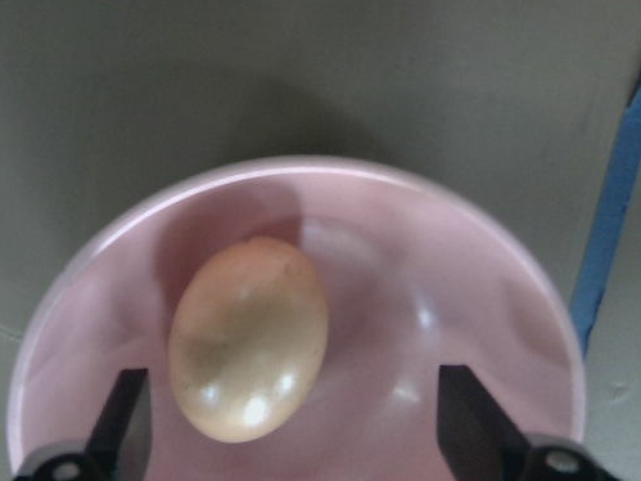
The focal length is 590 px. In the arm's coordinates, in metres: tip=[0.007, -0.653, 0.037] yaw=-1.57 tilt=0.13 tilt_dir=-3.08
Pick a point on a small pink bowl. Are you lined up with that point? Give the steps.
Small pink bowl: pixel (448, 281)
Going straight down, the gripper lands at: (291, 391)
Error right in the image ≈ 0.043 m
Error up in the image ≈ 0.029 m
Image right, in the arm's axes = (cos(yaw), sin(yaw)) = (cos(-1.57), sin(-1.57)) = (0.001, -1.000)
Image up, in the arm's axes = (-sin(yaw), cos(yaw)) = (1.000, 0.001)
Move = error right × image right + error up × image up = 0.043 × (0.001, -1.000) + 0.029 × (1.000, 0.001) = (0.029, -0.043) m
New position = tip + move = (0.007, -0.653) + (0.029, -0.043) = (0.036, -0.696) m
Length of the move = √(0.029² + (-0.043)²) = 0.052 m
Lined up (within 0.02 m)? 0.052 ≥ 0.02, so no
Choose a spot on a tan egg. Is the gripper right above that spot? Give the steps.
Tan egg: pixel (248, 336)
Going straight down, the gripper lands at: (291, 391)
Error right in the image ≈ -0.012 m
Error up in the image ≈ 0.018 m
Image right, in the arm's axes = (cos(yaw), sin(yaw)) = (cos(-1.57), sin(-1.57)) = (0.001, -1.000)
Image up, in the arm's axes = (-sin(yaw), cos(yaw)) = (1.000, 0.001)
Move = error right × image right + error up × image up = -0.012 × (0.001, -1.000) + 0.018 × (1.000, 0.001) = (0.018, 0.012) m
New position = tip + move = (0.007, -0.653) + (0.018, 0.012) = (0.025, -0.641) m
Length of the move = √(0.018² + 0.012²) = 0.022 m
Lined up (within 0.02 m)? 0.022 ≥ 0.02, so no
